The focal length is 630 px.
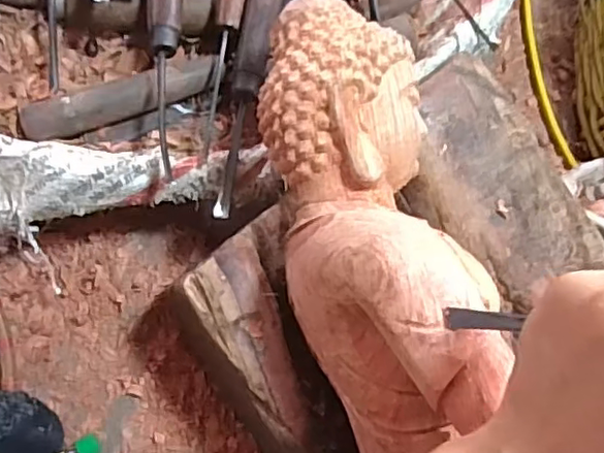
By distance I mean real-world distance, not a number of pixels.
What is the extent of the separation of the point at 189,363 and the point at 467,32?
251mm

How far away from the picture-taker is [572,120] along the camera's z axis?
0.470 m

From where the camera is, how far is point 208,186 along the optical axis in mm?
337

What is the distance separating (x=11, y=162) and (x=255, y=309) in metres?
0.144

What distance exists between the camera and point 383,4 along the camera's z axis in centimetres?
39.5

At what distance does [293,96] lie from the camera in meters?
0.268

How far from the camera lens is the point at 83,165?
0.315 metres

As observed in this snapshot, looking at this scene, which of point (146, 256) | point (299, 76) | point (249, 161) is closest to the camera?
point (299, 76)

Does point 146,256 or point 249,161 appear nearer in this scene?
point 249,161

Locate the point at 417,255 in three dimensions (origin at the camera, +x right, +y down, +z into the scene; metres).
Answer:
(0.039, 0.011, 0.225)

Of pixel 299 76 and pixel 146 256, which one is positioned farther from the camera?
pixel 146 256

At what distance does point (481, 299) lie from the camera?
9.00 inches

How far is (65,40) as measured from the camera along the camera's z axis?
0.345 meters

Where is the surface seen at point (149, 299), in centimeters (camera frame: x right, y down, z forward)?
(-9.7, 4.7, 38.3)

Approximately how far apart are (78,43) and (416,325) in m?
0.249

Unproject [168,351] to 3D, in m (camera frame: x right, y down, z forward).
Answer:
(-0.084, 0.079, 0.380)

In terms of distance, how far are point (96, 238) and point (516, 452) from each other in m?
0.282

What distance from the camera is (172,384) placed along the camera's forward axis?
0.378m

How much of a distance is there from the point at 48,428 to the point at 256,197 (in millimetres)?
176

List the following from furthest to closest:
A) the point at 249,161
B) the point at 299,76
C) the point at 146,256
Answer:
the point at 146,256 → the point at 249,161 → the point at 299,76

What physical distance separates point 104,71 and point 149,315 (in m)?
0.145

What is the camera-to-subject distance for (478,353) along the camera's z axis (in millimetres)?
216
